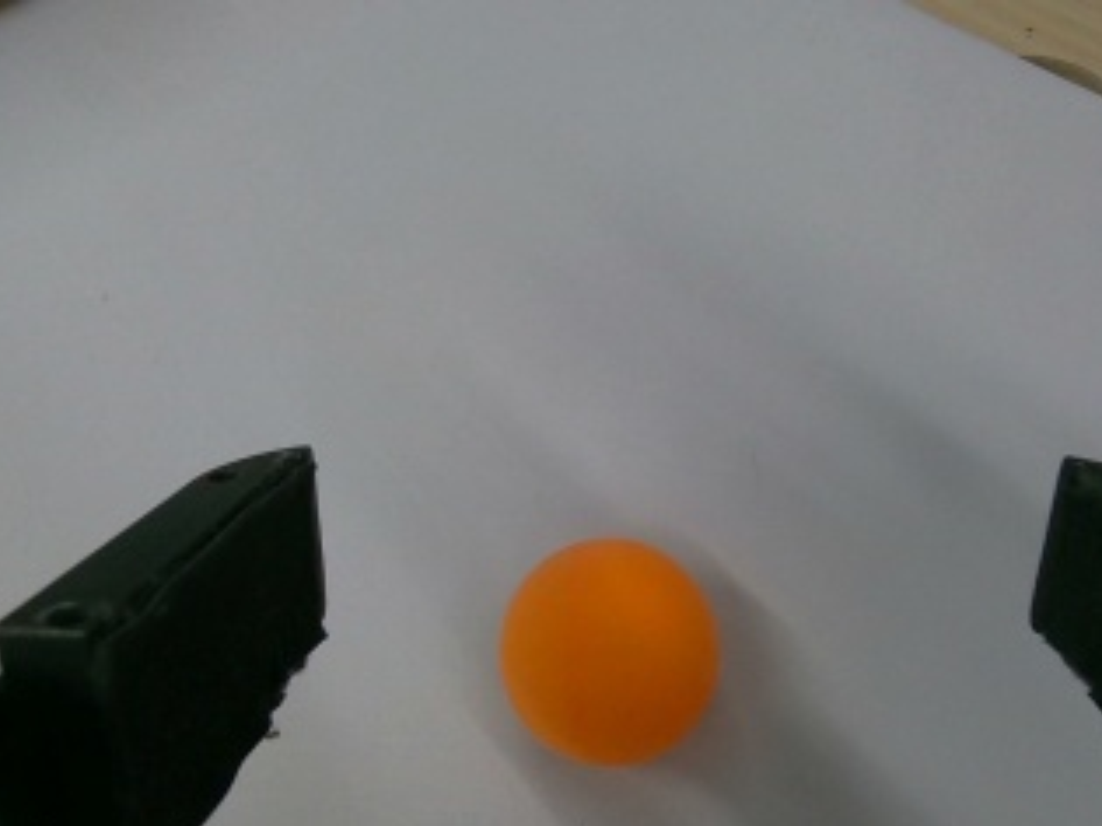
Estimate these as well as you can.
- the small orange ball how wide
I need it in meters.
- Maybe 0.038 m.
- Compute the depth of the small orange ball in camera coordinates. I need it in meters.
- Estimated at 0.123 m.
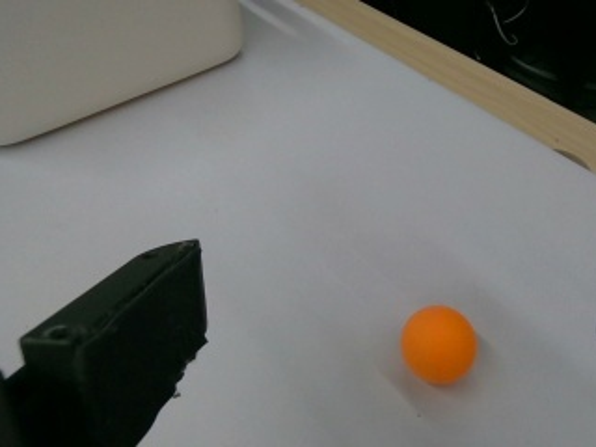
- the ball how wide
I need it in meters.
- Maybe 0.038 m.
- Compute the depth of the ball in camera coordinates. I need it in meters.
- Estimated at 0.194 m.
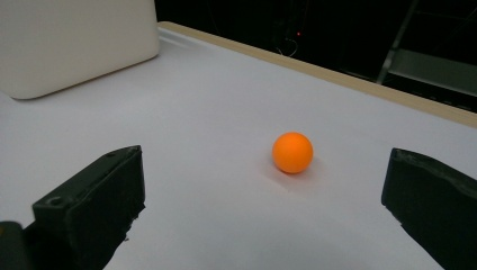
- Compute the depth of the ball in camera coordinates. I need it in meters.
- Estimated at 0.222 m.
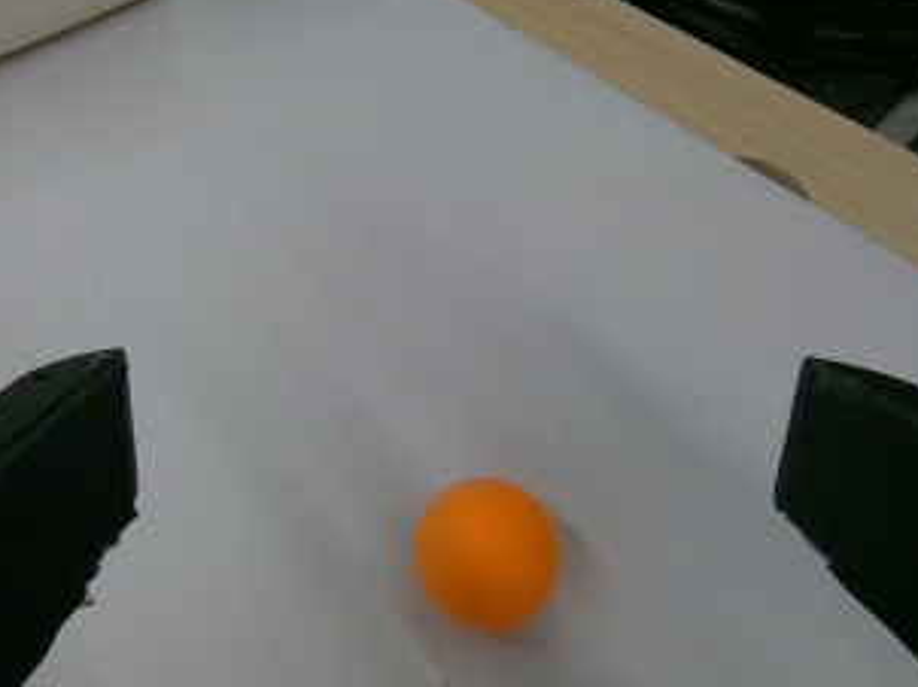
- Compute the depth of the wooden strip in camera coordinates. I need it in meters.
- Estimated at 0.346 m.
